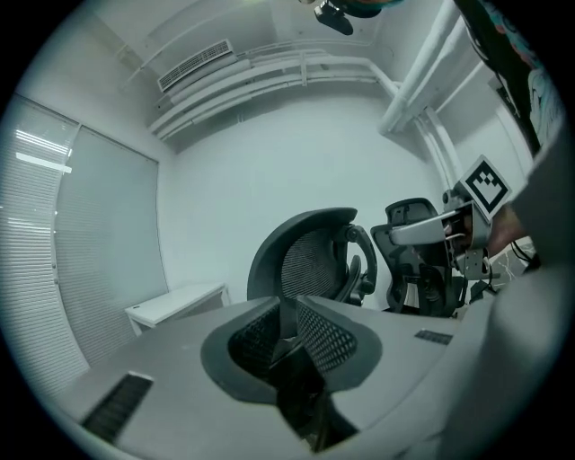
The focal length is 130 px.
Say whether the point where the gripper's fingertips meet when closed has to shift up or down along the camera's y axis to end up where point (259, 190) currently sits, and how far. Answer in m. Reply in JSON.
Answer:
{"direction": "up", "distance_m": 0.447}

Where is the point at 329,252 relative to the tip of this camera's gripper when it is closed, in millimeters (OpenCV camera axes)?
(71, -9, 131)

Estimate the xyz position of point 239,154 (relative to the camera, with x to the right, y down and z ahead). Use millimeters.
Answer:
(-540, -846, 1390)

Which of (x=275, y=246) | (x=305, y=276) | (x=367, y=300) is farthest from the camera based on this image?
(x=367, y=300)

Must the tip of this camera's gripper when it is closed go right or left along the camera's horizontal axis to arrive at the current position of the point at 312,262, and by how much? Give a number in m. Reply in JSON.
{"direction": "right", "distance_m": 0.034}

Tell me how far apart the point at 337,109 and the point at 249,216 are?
1.648 metres

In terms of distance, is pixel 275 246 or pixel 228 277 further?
pixel 228 277

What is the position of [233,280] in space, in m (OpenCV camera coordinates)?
(-0.560, 0.545, 1.310)

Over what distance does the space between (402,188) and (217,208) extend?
1984mm

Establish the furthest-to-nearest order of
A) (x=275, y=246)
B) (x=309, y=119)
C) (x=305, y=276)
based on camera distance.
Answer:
(x=309, y=119)
(x=305, y=276)
(x=275, y=246)

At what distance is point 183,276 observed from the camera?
1402mm

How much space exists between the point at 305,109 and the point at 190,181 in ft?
5.539

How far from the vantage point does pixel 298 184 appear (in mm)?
1270

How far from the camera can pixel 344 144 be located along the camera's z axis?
1.228m

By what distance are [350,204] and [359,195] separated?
0.132 m

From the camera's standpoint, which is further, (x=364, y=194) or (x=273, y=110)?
(x=273, y=110)

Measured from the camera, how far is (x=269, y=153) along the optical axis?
133.8 centimetres

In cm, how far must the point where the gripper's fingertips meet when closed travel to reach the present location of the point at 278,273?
6.6

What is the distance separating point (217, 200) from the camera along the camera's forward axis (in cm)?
139.0

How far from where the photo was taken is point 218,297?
1.234m

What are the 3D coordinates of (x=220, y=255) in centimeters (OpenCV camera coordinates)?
(-70.5, 28.7, 134.6)

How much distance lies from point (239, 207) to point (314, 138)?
107.7 cm

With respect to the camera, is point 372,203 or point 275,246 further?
point 372,203

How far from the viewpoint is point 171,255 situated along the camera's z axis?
130.5 centimetres

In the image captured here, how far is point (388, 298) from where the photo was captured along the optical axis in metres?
0.755

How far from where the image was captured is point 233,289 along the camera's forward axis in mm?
1304

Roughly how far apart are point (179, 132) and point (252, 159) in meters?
1.555
